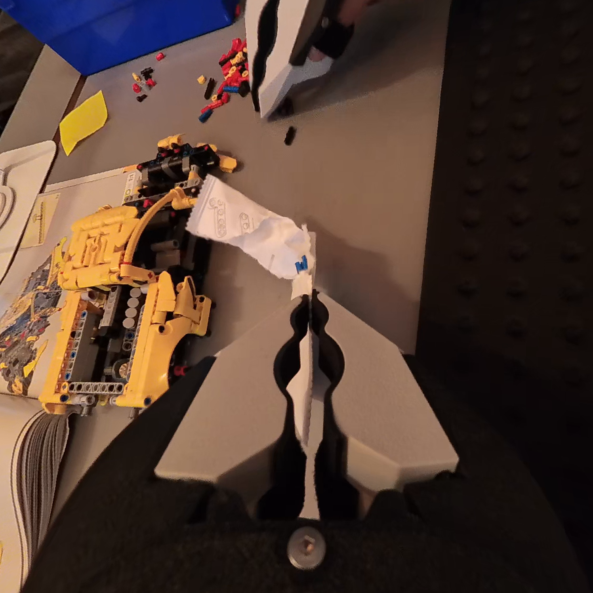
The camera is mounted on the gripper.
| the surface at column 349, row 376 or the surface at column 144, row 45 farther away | the surface at column 144, row 45 |
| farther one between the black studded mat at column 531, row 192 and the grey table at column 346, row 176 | the grey table |
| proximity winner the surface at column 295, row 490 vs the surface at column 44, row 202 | the surface at column 295, row 490 |
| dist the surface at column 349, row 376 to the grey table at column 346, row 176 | 21.2 cm |
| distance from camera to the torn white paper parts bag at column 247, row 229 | 21.3 cm |
